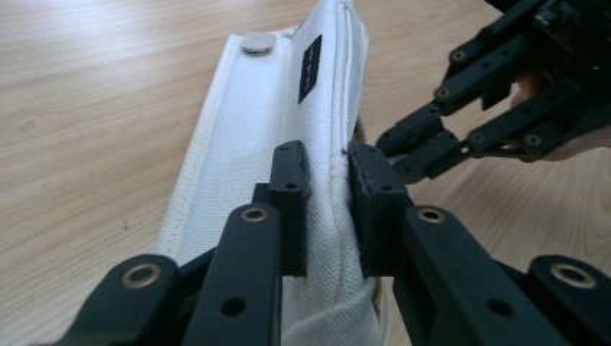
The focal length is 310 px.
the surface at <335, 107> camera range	13.2 cm
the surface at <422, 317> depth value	6.7 cm
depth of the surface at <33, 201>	16.2 cm
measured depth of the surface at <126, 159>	18.8 cm
